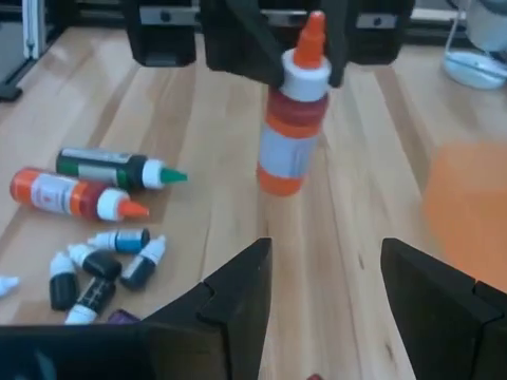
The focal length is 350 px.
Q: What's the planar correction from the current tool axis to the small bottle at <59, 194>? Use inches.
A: You'd move 8.3 inches to the left and 1.9 inches down.
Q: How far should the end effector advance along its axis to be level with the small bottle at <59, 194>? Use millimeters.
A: 176 millimeters more.
